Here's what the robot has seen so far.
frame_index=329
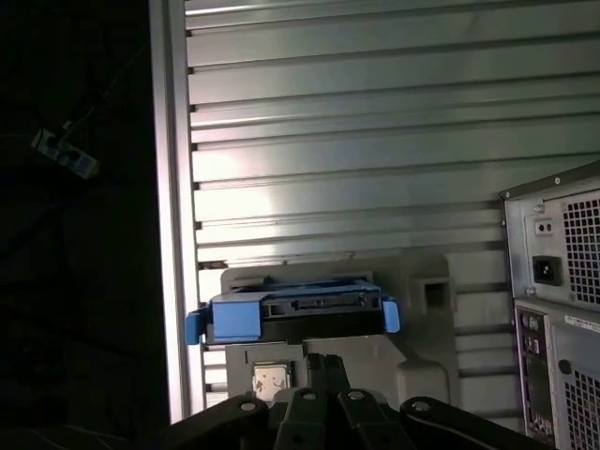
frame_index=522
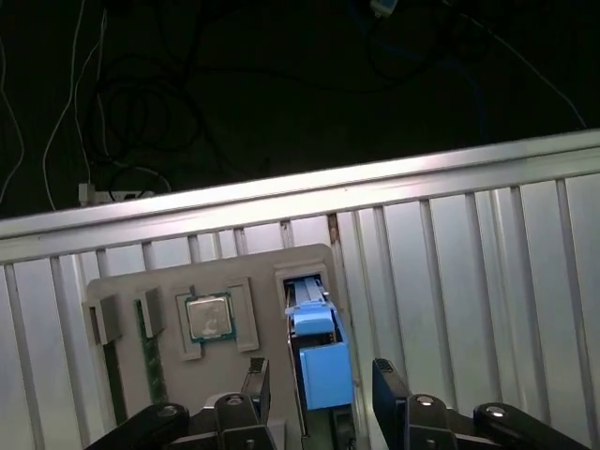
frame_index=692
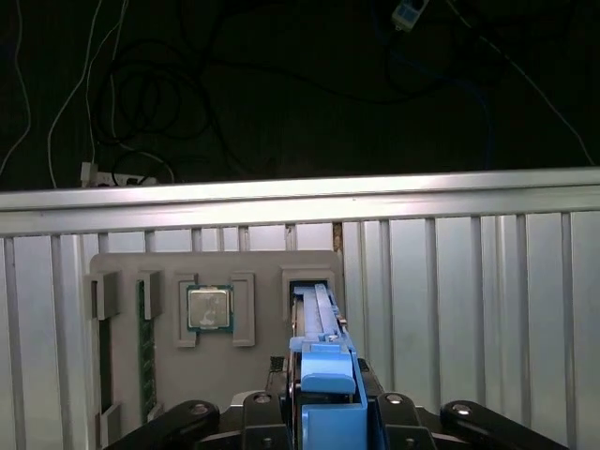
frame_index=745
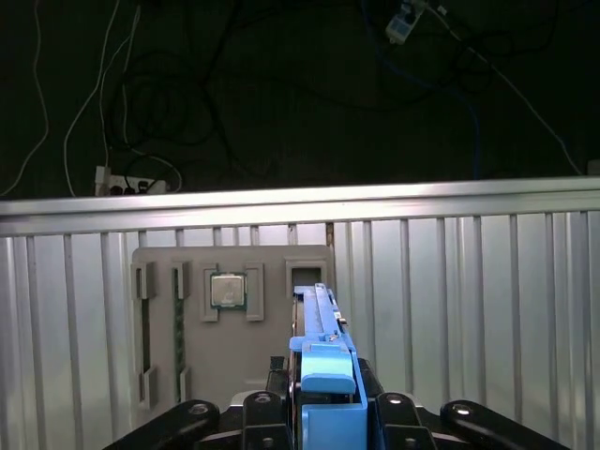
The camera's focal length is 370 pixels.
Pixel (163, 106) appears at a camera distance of 1.21 m.
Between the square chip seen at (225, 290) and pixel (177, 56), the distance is 1.10 m.
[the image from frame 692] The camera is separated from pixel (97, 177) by 1.11 m.
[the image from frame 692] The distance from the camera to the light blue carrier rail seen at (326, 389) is 0.12 m.
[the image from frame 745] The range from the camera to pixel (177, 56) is 1.21 m.
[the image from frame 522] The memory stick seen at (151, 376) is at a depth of 0.29 m.
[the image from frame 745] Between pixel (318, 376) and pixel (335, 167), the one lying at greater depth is pixel (335, 167).
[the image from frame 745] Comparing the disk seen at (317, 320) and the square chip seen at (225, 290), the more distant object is the square chip.
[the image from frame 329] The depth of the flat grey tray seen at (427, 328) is 0.35 m.
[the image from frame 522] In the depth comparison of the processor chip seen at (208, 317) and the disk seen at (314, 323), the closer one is the disk.
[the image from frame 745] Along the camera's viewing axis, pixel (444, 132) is 1.23 m out.
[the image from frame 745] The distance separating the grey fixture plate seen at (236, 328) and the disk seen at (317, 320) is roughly 0.23 m.
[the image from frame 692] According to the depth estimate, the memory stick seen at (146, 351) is 0.29 m from the camera.
